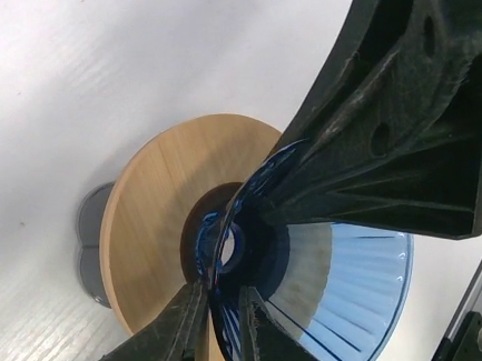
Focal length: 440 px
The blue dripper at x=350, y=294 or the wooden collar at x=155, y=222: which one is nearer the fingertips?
The wooden collar
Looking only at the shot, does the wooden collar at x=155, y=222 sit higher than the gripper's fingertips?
Yes
